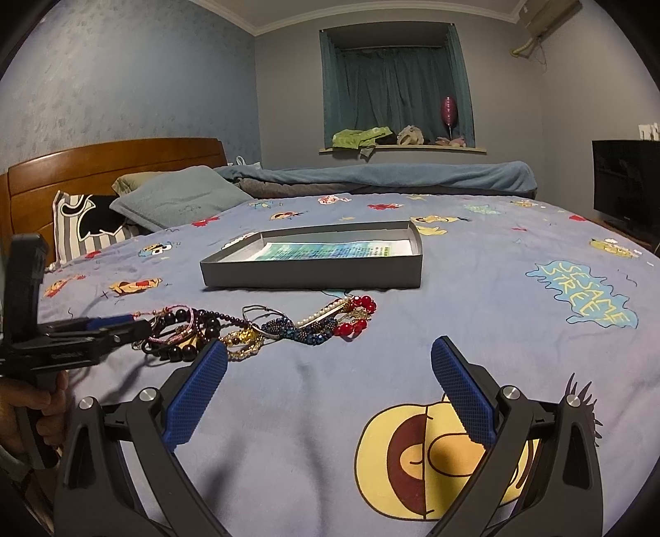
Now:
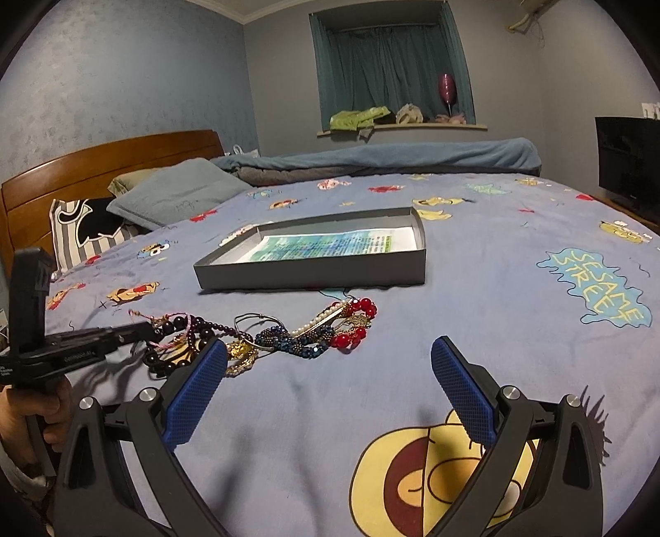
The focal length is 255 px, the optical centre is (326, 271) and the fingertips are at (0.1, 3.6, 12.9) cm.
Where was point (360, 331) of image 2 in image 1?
[362, 322]
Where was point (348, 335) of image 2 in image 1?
[351, 325]
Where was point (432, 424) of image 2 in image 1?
[430, 402]
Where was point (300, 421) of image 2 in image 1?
[305, 399]
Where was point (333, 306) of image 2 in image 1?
[336, 302]
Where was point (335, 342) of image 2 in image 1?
[338, 331]
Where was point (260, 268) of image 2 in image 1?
[266, 267]
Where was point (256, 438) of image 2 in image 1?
[261, 416]
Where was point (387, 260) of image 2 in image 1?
[387, 261]
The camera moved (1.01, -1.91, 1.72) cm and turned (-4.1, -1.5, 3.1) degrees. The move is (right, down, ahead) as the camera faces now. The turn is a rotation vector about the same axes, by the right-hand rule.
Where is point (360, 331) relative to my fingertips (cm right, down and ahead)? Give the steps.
Same point in image 1: (362, 322)
Lens distortion: small
With the camera's turn undone = (362, 322) rotated by (4.1, 1.5, -3.1) degrees = (371, 301)
Parallax in y = 301 - 331 = -30 px
Pixels from centre = 301 - 271 = 30 px
Depth = (focal length × move down - pixels from centre × move ahead) / parallax = (255 × (-1.91) - 30 × 1.72) / (-30) = (-487.05 - 51.6) / (-30) = -538.65 / (-30) = 18.0 cm
Right of the camera = (x - centre x) × depth / focal length = (360 - 326) × 18.0 / 255 = 2.4 cm
Down from the camera = (y - centre y) × depth / focal length = (331 - 271) × 18.0 / 255 = 4.2 cm
Offset = (right, down, depth) - fingertips = (2.4, 4.2, 18.0) - (0.1, 3.6, 12.9) = (2.3, 0.6, 5.1) cm
Between the fingers? no
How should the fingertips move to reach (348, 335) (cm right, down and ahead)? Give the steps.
Same point in image 1: (351, 325)
Lens distortion: small
With the camera's turn undone = (351, 325) rotated by (4.1, 1.5, -3.1) degrees = (360, 305)
Parallax in y = 305 - 335 = -30 px
Pixels from centre = 305 - 271 = 34 px
Depth = (focal length × move down - pixels from centre × move ahead) / parallax = (255 × (-1.91) - 34 × 1.72) / (-30) = (-487.05 - 58.48) / (-30) = -545.53 / (-30) = 18.2 cm
Right of the camera = (x - centre x) × depth / focal length = (348 - 326) × 18.2 / 255 = 1.6 cm
Down from the camera = (y - centre y) × depth / focal length = (335 - 271) × 18.2 / 255 = 4.6 cm
Offset = (right, down, depth) - fingertips = (1.6, 4.6, 18.2) - (0.1, 3.6, 12.9) = (1.5, 1.0, 5.3) cm
Between the fingers? no
